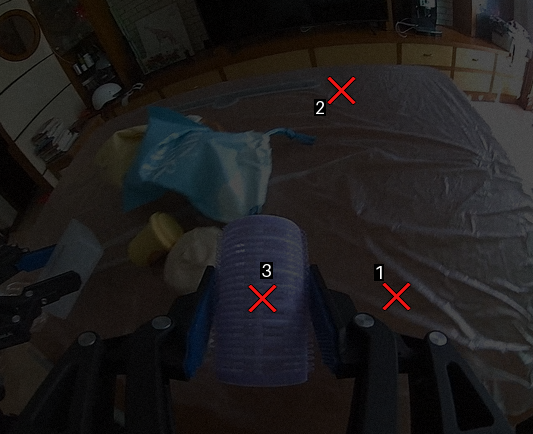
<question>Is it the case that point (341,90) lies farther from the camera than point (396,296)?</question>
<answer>Yes.</answer>
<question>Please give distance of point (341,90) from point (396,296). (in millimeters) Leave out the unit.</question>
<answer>249</answer>
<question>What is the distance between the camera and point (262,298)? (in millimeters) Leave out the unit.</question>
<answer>87</answer>
